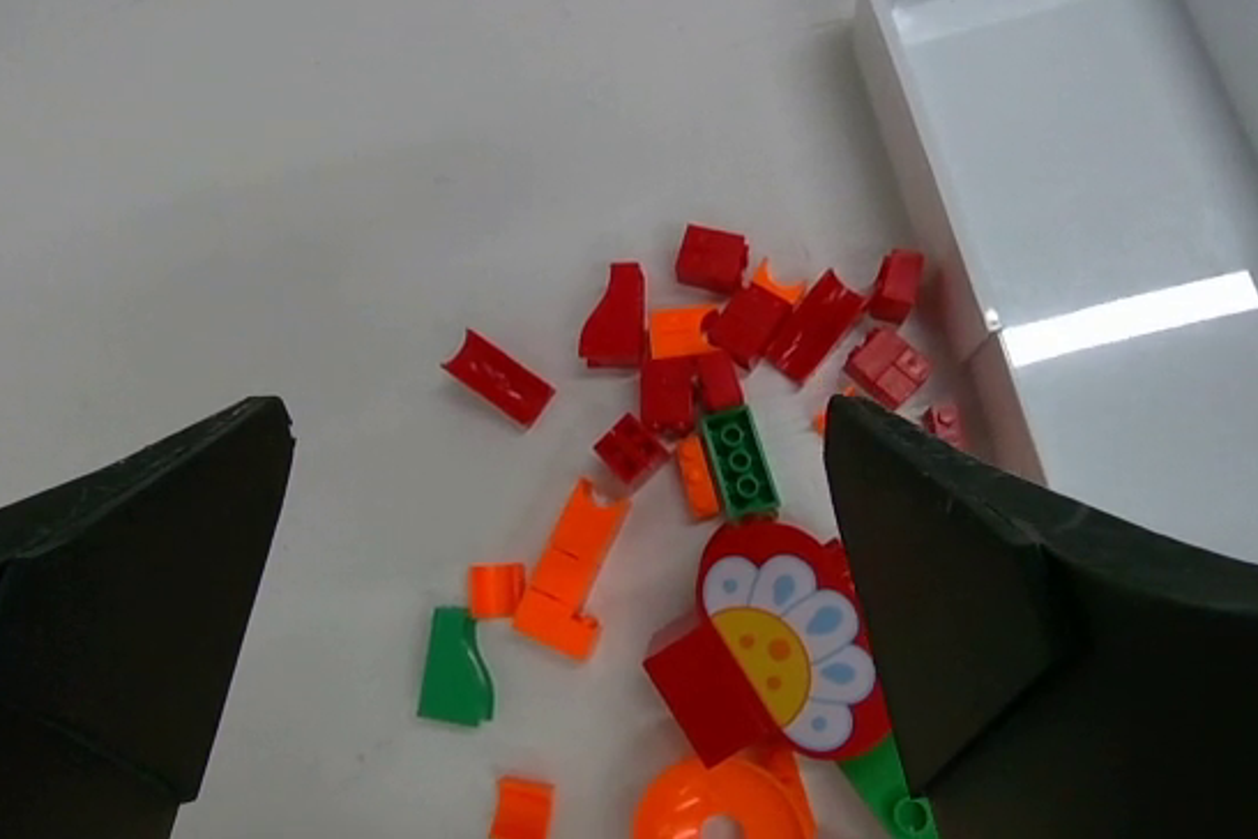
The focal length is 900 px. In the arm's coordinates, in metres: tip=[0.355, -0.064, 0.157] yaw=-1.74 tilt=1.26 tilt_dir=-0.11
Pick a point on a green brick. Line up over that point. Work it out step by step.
Green brick: at (733, 452)
Where the gripper would land: (651, 528)
Gap right in the picture ≈ 0.027 m
Gap up in the picture ≈ 0.020 m
Picture right, in the arm's axes = (cos(yaw), sin(yaw)) = (cos(-1.74), sin(-1.74)) = (-0.168, -0.986)
Picture up, in the arm's axes = (-sin(yaw), cos(yaw)) = (0.986, -0.168)
Move = gap right × picture right + gap up × picture up = 0.027 × (-0.168, -0.986) + 0.020 × (0.986, -0.168) = (0.015, -0.030) m
Goal = tip + move = (0.355, -0.064) + (0.015, -0.030) = (0.370, -0.094) m
Length of the move = √(0.015² + (-0.030)²) = 0.034 m
Lined up before the move (within 0.02 m)? 0.034 ≥ 0.02, so no
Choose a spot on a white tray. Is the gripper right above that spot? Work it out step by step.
White tray: at (1093, 97)
Where the gripper would land: (651, 528)
Gap right in the picture ≈ 0.149 m
Gap up in the picture ≈ 0.129 m
Picture right, in the arm's axes = (cos(yaw), sin(yaw)) = (cos(-1.74), sin(-1.74)) = (-0.168, -0.986)
Picture up, in the arm's axes = (-sin(yaw), cos(yaw)) = (0.986, -0.168)
Move = gap right × picture right + gap up × picture up = 0.149 × (-0.168, -0.986) + 0.129 × (0.986, -0.168) = (0.102, -0.169) m
Goal = tip + move = (0.355, -0.064) + (0.102, -0.169) = (0.457, -0.233) m
Length of the move = √(0.102² + (-0.169)²) = 0.197 m
Lined up (within 0.02 m)? 0.197 ≥ 0.02, so no
